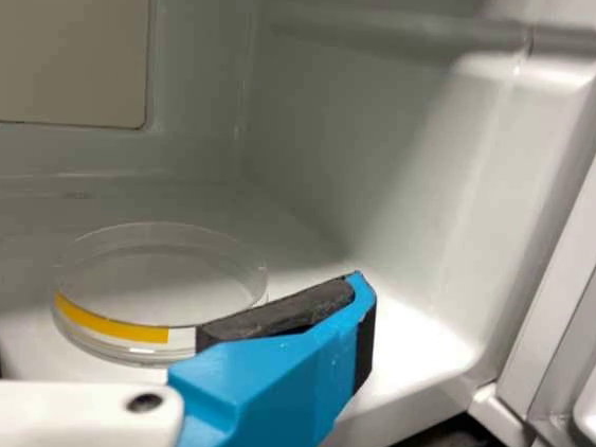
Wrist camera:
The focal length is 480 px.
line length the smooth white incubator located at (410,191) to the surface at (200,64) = 212 millimeters
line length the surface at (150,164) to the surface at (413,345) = 264 millimeters
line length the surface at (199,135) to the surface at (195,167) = 29 millimeters
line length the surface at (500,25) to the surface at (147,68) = 256 millimeters
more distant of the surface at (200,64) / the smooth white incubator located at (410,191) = the surface at (200,64)
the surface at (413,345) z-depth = 240 millimeters
